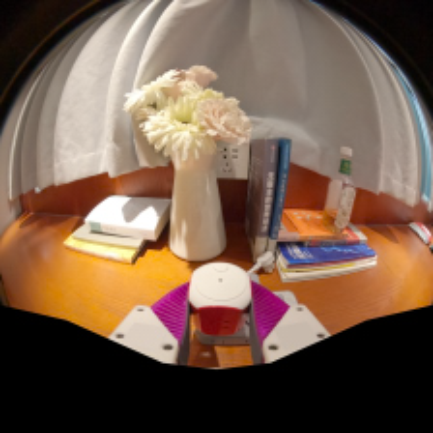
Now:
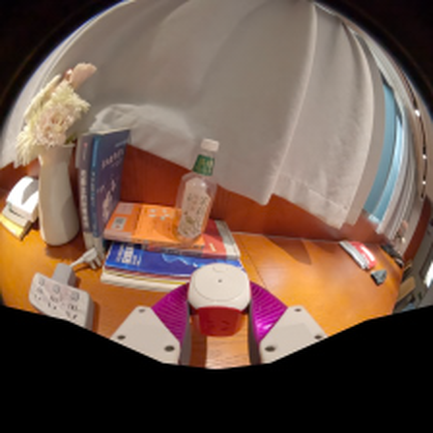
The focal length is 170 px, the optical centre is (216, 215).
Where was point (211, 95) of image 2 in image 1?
[320, 109]
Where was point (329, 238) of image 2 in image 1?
[401, 222]
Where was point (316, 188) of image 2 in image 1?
[395, 177]
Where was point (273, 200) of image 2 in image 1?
[370, 193]
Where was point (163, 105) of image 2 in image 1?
[285, 118]
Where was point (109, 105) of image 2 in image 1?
hidden
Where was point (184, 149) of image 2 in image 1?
[314, 156]
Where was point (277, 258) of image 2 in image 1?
[380, 241]
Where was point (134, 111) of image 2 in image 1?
[263, 123]
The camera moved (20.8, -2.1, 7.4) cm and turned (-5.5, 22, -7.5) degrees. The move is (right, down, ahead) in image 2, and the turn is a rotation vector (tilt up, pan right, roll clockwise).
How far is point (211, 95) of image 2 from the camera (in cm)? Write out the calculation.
Match in image 1: (320, 109)
Lens distortion: too large to triangulate
Depth: about 33.6 cm
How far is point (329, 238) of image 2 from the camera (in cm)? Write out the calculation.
Match in image 1: (401, 222)
Lens distortion: too large to triangulate
Depth: about 75.2 cm
